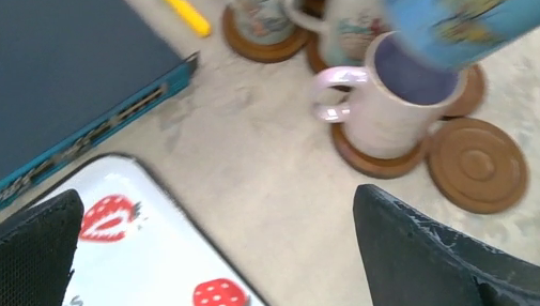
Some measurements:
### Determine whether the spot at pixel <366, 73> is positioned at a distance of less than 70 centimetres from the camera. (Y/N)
Y

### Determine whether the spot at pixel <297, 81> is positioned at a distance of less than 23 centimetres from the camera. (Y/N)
N

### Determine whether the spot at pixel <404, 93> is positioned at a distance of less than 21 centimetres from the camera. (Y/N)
N

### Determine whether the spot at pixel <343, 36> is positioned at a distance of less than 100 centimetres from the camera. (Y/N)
Y

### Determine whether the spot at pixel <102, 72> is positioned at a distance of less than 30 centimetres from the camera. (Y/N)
N

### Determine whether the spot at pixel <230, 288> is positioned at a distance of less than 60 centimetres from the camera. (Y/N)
Y

